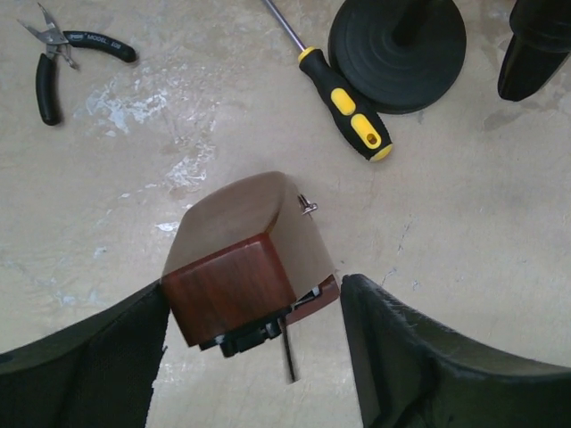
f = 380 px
Q: depth from camera for point x=231, y=34
(in centimetres)
A: 31.7
Q: depth from camera for point x=474, y=374
(in centimetres)
A: 5.6
Q: depth from camera for point x=382, y=370
(in centimetres)
A: 9.6
Q: depth from camera for point x=504, y=259
(in centimetres)
A: 31.3
Q: depth from camera for point x=352, y=226
(in centimetres)
A: 31.4
Q: depth from camera for point x=155, y=319
(in centimetres)
A: 12.4
Q: Depth estimate for point x=72, y=275, please. (in centimetres)
A: 31.4
